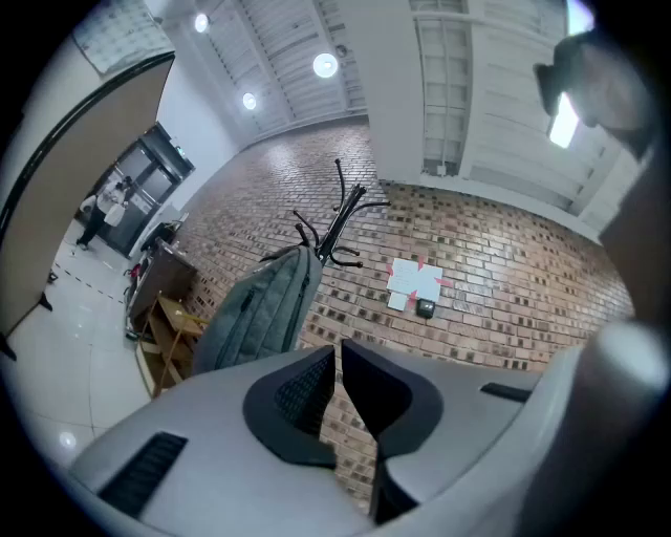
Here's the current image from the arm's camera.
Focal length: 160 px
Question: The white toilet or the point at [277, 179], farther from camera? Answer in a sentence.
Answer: I can't spot any white toilet.

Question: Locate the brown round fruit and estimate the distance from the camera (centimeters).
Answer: I can't spot any brown round fruit.

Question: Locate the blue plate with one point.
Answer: I can't spot any blue plate.

